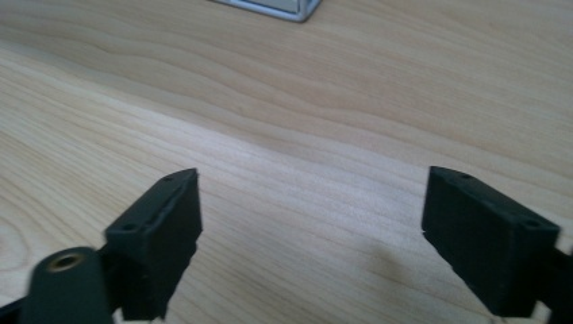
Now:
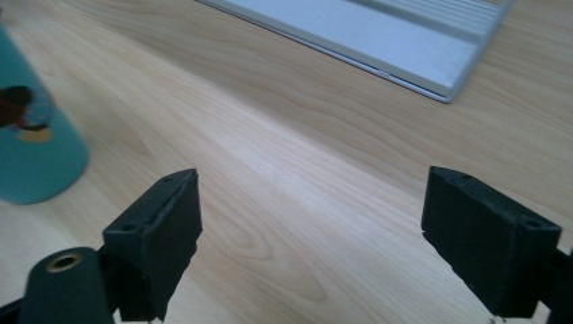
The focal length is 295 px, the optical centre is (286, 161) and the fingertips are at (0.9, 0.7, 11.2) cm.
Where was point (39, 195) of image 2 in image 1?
out of view
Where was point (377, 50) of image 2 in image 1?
out of view
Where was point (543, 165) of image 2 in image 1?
[410, 77]
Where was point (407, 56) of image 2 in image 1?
out of view
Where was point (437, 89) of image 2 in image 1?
[286, 6]
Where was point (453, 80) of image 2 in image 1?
out of view
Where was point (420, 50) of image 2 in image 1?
out of view
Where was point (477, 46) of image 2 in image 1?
out of view
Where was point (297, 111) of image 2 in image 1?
[105, 59]
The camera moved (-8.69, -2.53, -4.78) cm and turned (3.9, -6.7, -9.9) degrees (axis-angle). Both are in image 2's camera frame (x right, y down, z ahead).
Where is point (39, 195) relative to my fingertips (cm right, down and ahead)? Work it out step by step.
Match in image 1: out of view, so can't triangulate
Depth by eye ~ 18.9 cm
Right of the camera ~ -16.0 cm
Down from the camera ~ 2.2 cm
Offset = (right, down, depth) - fingertips = (-16.0, 2.2, 18.9) - (0.9, 0.7, 11.2) = (-16.9, 1.5, 7.7) cm
Between the fingers? no
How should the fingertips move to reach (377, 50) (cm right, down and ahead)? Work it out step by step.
Match in image 1: out of view, so can't triangulate
Depth by eye ~ 26.3 cm
Right of the camera = (x - centre x) * depth / focal length = (377 - 286) * 26.3 / 295 = 8.1 cm
Down from the camera = (y - centre y) * depth / focal length = (50 - 161) * 26.3 / 295 = -9.9 cm
Offset = (right, down, depth) - fingertips = (8.1, -9.9, 26.3) - (0.9, 0.7, 11.2) = (7.2, -10.6, 15.1) cm
Between the fingers? no
